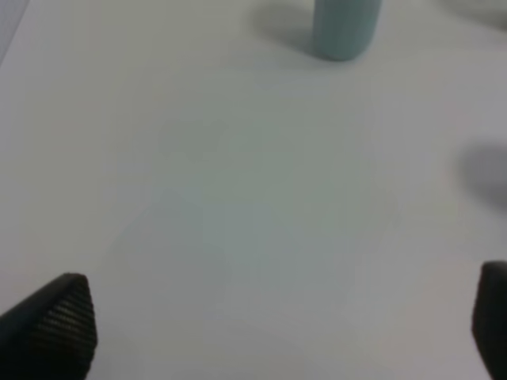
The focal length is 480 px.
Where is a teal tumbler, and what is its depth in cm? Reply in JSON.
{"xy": [344, 23], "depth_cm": 43.9}
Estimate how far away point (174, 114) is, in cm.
44.2
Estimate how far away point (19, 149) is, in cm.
42.0
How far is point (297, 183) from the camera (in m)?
0.387
